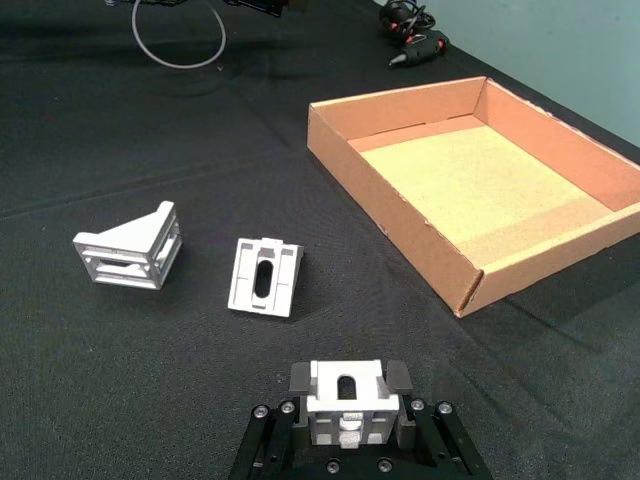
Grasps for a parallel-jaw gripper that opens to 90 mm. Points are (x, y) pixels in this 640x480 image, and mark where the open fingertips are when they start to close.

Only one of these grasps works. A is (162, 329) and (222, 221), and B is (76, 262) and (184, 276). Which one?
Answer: B

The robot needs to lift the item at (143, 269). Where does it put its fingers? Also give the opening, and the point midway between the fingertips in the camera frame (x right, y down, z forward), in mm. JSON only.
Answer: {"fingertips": [[67, 276], [201, 235]], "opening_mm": 76, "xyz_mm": [-107, 8, 233]}

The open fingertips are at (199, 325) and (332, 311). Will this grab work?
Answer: No

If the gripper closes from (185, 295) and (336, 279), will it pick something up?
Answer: Yes

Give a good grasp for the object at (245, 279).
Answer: [[216, 279], [313, 294]]

